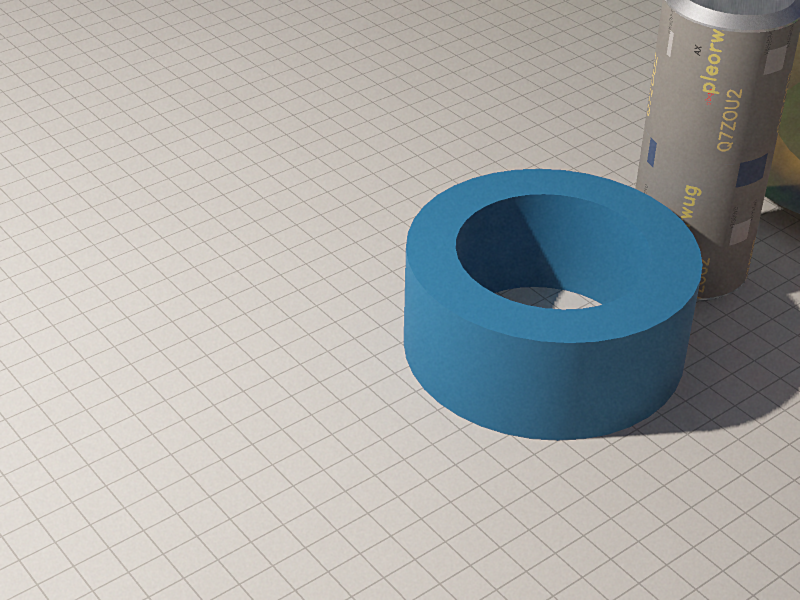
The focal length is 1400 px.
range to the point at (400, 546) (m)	0.486
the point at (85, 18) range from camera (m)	0.794
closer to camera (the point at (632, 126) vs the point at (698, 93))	point at (698, 93)
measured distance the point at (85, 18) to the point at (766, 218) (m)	0.396
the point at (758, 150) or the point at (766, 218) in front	point at (758, 150)
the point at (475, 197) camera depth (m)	0.571
